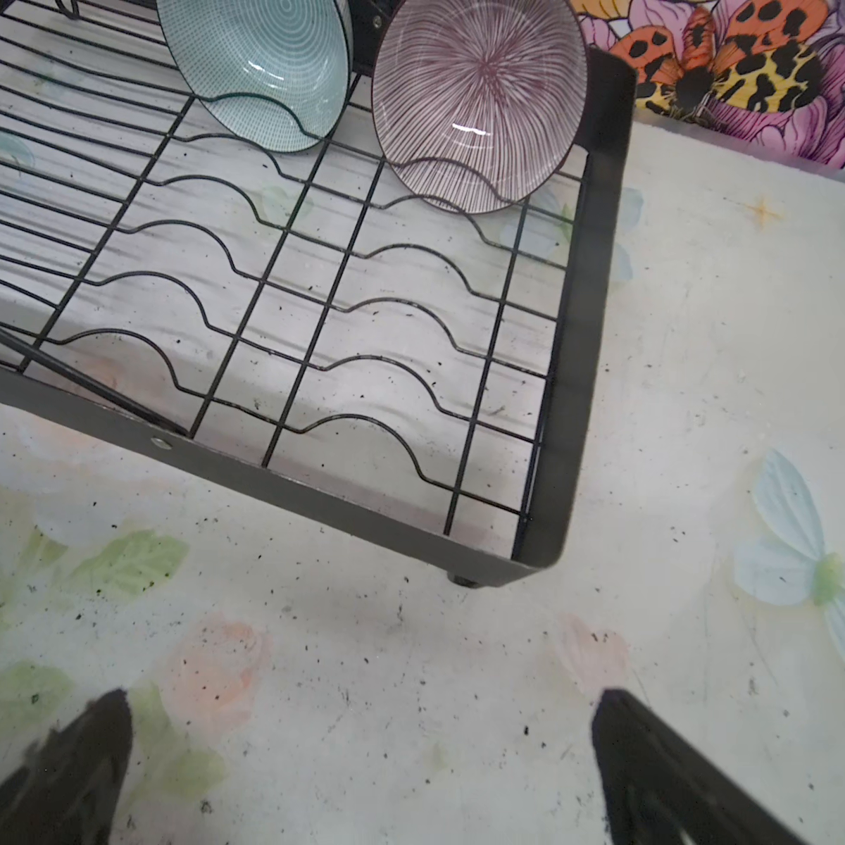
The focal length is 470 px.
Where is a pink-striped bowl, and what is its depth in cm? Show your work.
Location: (483, 65)
Opposite edges: (373, 106), (583, 106)
Size in pixels = 583 - 373 = 210 px
Physical size ~ 11.3 cm
Depth = focal length * physical size / size in pixels = 470 * 11.3 / 210 = 25.3 cm
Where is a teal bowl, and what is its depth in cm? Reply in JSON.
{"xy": [262, 57], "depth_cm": 29.1}
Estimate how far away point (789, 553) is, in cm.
25.1
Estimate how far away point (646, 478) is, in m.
0.259
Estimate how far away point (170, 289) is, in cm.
26.4
